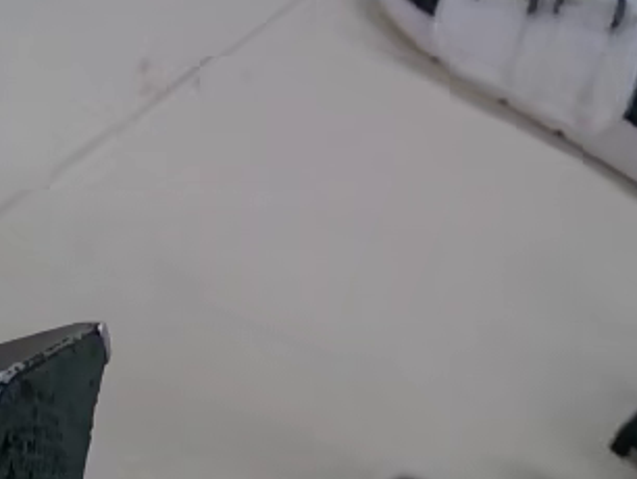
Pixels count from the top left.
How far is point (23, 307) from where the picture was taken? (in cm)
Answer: Around 22.1 centimetres.
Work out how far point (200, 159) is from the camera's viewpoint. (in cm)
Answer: It's roughly 29.9 centimetres from the lens.
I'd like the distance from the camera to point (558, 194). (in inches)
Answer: 14.3 inches, roughly.
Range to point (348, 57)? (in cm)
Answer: Point (348, 57) sits about 40.0 centimetres away.
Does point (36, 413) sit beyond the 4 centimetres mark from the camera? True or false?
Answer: True.
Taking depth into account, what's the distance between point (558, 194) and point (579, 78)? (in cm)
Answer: They're about 6.3 centimetres apart.
